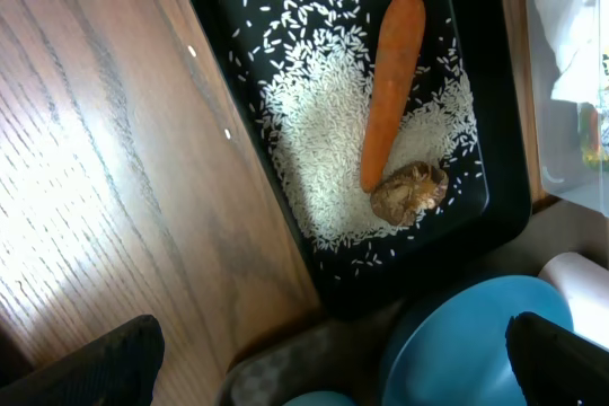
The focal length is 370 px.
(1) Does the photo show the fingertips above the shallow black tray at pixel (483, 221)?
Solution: No.
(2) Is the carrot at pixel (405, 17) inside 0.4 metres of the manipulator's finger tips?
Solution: yes
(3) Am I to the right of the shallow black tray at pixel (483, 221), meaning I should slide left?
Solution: no
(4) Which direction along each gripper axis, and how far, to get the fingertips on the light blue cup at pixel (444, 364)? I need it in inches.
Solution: Using the gripper's own axes, the move from the fingertips to the light blue cup at pixel (444, 364) is 4.4 inches to the right, 9.5 inches down and 7.6 inches forward.
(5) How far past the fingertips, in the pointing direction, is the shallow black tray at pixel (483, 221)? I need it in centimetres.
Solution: I'd say 21.8 centimetres.
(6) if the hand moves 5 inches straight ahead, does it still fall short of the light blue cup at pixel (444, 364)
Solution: yes
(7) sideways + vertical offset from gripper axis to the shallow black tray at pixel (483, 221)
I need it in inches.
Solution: You'd move 5.2 inches to the right and 3.4 inches down.
